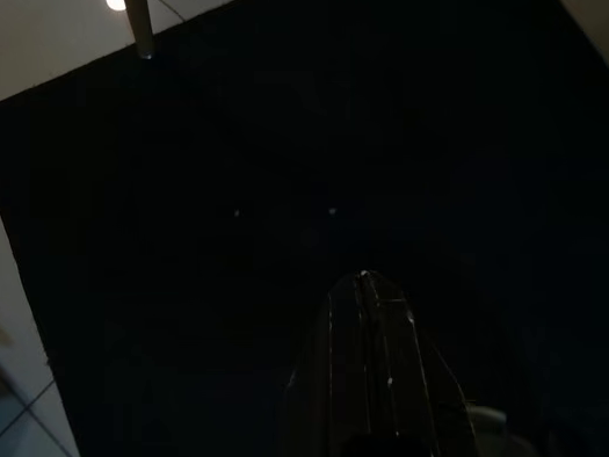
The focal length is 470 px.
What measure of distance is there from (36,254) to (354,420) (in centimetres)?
85.7

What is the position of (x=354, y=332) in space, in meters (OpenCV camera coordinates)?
(0.009, 0.018, 0.081)

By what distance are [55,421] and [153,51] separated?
0.635 meters

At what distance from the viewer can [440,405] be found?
0.234 feet

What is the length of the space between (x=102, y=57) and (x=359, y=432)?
977 mm

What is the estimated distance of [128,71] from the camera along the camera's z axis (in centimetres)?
89.1

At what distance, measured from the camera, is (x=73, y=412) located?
729 mm

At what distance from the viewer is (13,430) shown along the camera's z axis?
73.5cm

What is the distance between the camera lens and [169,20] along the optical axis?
91.6 cm

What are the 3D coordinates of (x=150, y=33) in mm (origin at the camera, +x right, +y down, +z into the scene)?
(-260, -331, 822)

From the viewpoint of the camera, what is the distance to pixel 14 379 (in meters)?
0.752

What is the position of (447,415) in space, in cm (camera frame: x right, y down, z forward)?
(2.1, 2.8, 7.0)

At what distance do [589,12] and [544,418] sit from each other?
0.730m

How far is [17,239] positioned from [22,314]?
128 millimetres

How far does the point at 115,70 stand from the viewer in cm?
89.4

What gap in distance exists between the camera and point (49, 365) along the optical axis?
751 mm

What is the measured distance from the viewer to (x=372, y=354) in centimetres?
7.6

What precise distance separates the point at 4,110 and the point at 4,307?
1.187 feet
